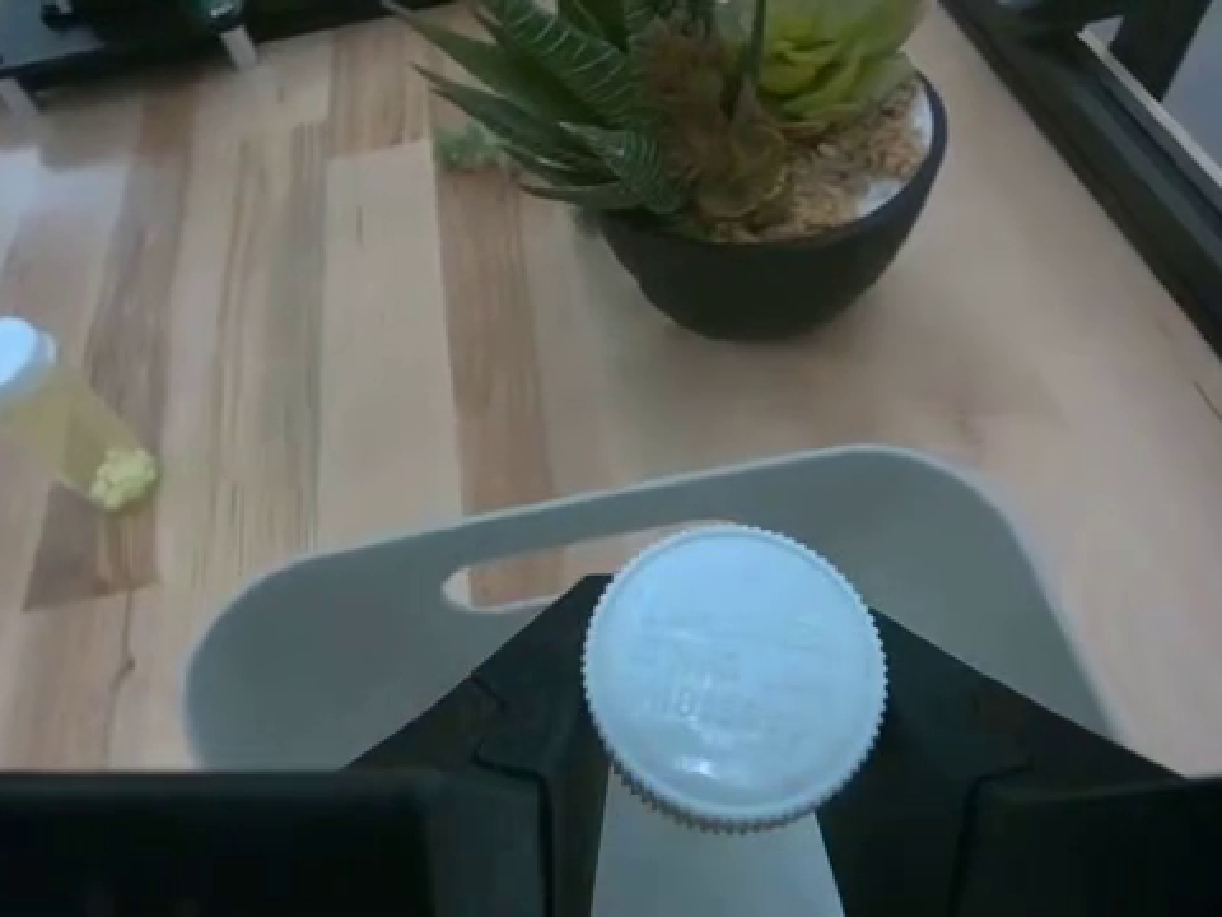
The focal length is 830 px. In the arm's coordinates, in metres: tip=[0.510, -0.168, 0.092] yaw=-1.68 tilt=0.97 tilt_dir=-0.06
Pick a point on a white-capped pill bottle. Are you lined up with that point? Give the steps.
White-capped pill bottle: pixel (734, 668)
Where the gripper would land, going straight down: (699, 786)
Offset right in the image ≈ 0.001 m
Offset up in the image ≈ -0.021 m, after correcting for the viewing angle (in raw pixels, the point is above the landing spot)
Image right, in the arm's axes = (cos(yaw), sin(yaw)) = (cos(-1.68), sin(-1.68)) = (-0.109, -0.994)
Image up, in the arm's axes = (-sin(yaw), cos(yaw)) = (0.994, -0.109)
Move = offset right × image right + offset up × image up = 0.001 × (-0.109, -0.994) + (-0.021) × (0.994, -0.109) = (-0.021, 0.001) m
New position = tip + move = (0.510, -0.168) + (-0.021, 0.001) = (0.489, -0.167) m
Distance to move = √((-0.021)² + 0.001²) = 0.021 m
Lined up (within 0.02 m)? 0.021 ≥ 0.02, so no
